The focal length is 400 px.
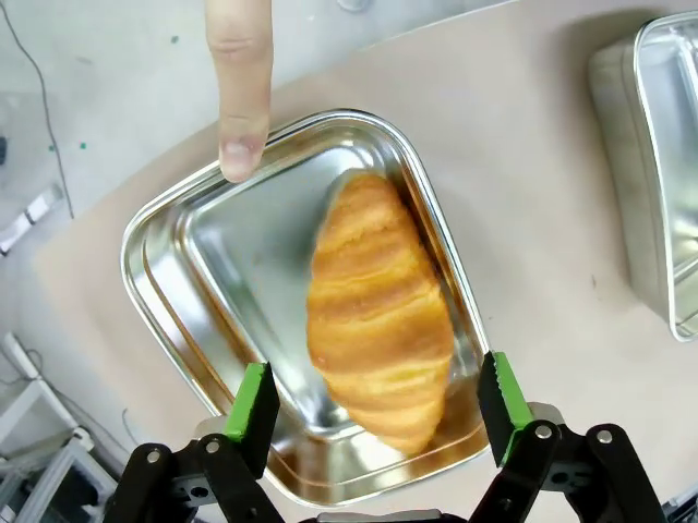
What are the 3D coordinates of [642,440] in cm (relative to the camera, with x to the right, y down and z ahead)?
(28.0, 16.5, 27.7)

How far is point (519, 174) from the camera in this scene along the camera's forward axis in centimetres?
19.2

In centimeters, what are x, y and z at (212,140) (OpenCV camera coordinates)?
(-6.9, -6.4, 18.4)

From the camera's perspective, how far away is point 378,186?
0.165m

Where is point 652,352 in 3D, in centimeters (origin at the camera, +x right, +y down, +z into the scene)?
(23.7, 6.6, 24.0)

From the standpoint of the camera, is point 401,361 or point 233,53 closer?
point 233,53

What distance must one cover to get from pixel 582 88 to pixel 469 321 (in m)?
0.143

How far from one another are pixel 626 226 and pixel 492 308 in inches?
3.87

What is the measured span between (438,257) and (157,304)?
0.124 metres

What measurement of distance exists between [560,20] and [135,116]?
3.793ft

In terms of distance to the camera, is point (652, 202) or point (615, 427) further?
point (652, 202)

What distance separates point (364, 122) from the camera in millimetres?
131

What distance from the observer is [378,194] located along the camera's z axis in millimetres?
162

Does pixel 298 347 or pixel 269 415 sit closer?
pixel 269 415

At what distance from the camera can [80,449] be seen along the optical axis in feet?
4.211

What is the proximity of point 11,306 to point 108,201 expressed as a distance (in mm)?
1567

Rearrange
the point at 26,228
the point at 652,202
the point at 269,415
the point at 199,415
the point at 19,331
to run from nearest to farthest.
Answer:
the point at 269,415 < the point at 652,202 < the point at 199,415 < the point at 26,228 < the point at 19,331

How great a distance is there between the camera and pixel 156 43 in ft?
3.012

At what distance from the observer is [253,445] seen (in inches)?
4.24

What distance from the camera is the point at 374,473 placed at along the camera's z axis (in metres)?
0.206

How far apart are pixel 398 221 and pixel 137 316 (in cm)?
16.2

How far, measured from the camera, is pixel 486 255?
20.7 cm

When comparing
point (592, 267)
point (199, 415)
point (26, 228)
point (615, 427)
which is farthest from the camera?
point (26, 228)
